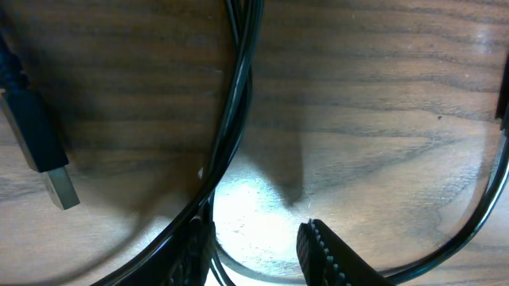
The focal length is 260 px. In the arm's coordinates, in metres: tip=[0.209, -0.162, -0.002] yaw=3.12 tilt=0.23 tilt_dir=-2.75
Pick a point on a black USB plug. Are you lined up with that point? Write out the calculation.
Black USB plug: pixel (21, 102)
Where the gripper would land: (248, 218)
Gap right in the image ~ -0.063 m
Gap up in the image ~ 0.051 m
Image right, in the arm's axes = (cos(yaw), sin(yaw)) = (cos(3.12), sin(3.12)) = (-1.000, 0.022)
Image up, in the arm's axes = (-sin(yaw), cos(yaw)) = (-0.022, -1.000)
Move = gap right * image right + gap up * image up = -0.063 * (-1.000, 0.022) + 0.051 * (-0.022, -1.000) = (0.062, -0.052) m
Goal = tip + move = (0.209, -0.162) + (0.062, -0.052) = (0.271, -0.214) m
Distance to move = sqrt(0.062**2 + (-0.052)**2) = 0.081 m
Lined up (within 0.02 m)? 0.081 >= 0.02, so no
